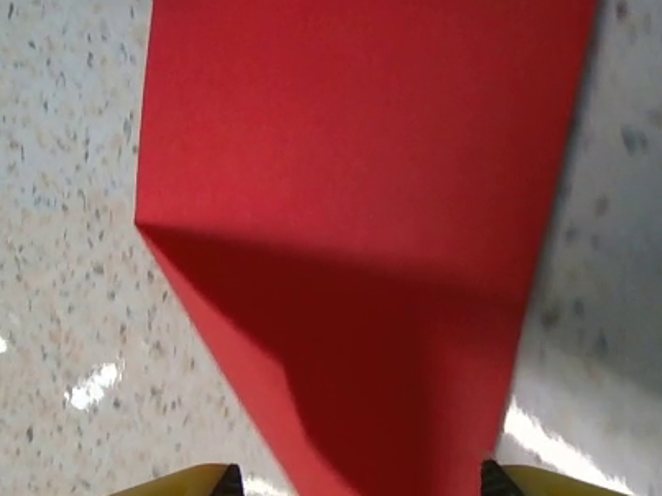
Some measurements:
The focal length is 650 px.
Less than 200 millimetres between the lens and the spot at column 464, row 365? yes
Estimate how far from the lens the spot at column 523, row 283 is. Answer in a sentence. Its depth is about 118 millimetres.
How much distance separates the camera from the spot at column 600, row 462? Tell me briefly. About 116 millimetres.
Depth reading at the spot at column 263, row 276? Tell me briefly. 149 millimetres or so.
